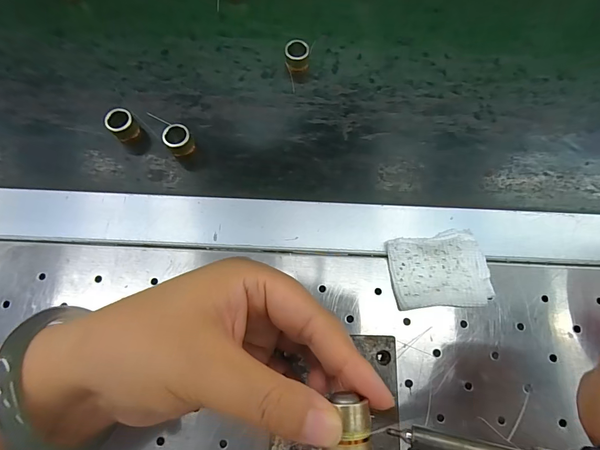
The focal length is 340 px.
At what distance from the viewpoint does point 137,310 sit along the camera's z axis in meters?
0.151

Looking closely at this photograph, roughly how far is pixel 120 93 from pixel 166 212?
0.392ft

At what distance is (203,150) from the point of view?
0.280 meters

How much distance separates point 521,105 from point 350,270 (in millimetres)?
207

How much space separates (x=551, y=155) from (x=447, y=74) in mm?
109

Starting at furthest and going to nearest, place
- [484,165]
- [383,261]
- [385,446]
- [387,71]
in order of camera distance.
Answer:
[387,71]
[484,165]
[383,261]
[385,446]

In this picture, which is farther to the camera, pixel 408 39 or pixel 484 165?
pixel 408 39

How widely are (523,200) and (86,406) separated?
0.992 ft

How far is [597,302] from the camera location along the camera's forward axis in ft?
0.774

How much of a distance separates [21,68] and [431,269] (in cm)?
36.8

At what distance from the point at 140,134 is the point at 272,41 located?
0.461 feet

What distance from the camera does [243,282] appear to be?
155 millimetres

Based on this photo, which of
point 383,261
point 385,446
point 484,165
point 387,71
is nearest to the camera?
point 385,446

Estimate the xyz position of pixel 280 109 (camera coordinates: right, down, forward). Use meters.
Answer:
(-0.016, -0.097, 0.292)

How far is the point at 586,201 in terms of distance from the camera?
0.260 metres

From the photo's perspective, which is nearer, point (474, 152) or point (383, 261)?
point (383, 261)

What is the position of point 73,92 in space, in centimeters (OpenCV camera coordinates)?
(-18.8, -11.0, 29.1)

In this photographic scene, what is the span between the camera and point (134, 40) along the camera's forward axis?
0.310m

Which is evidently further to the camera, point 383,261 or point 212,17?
point 212,17

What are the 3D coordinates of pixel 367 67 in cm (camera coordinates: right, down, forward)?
(6.0, -13.8, 30.1)

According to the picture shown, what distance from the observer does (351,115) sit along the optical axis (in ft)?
0.941

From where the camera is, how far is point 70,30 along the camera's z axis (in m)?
0.310

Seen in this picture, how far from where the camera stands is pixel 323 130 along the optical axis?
28.4cm
